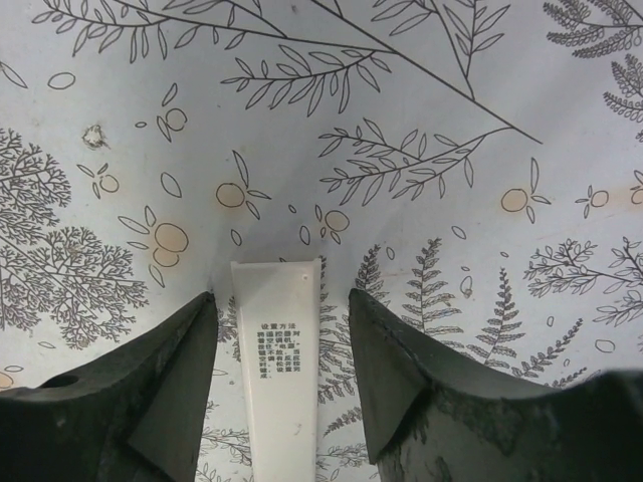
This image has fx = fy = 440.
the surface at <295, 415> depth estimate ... 18.1 cm
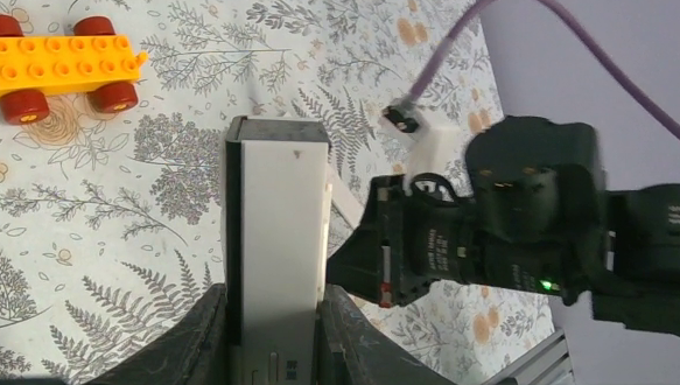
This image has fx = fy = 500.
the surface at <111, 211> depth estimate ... 33.8 cm
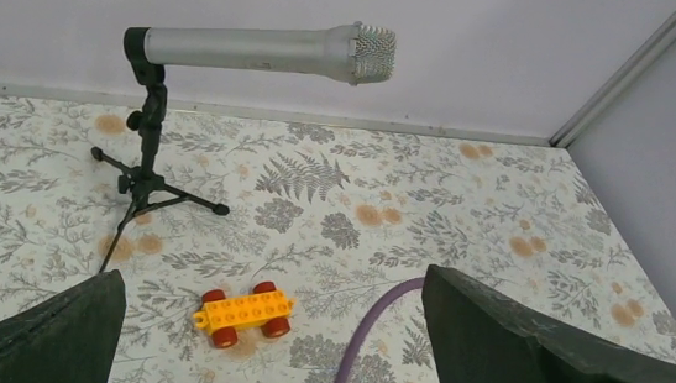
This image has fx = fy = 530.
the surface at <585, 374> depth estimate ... 7.7 cm
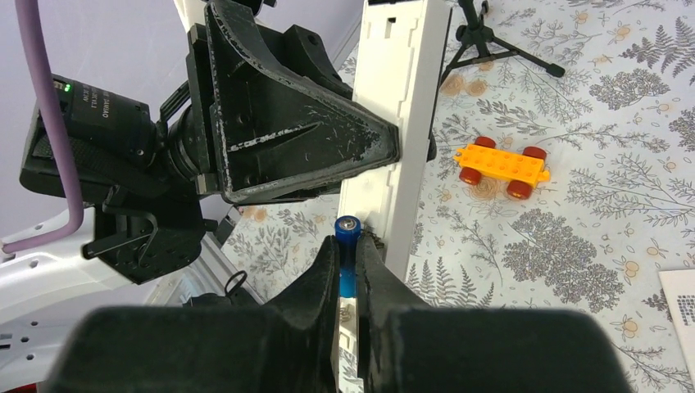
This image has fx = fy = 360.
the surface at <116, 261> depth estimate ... 26.2 cm
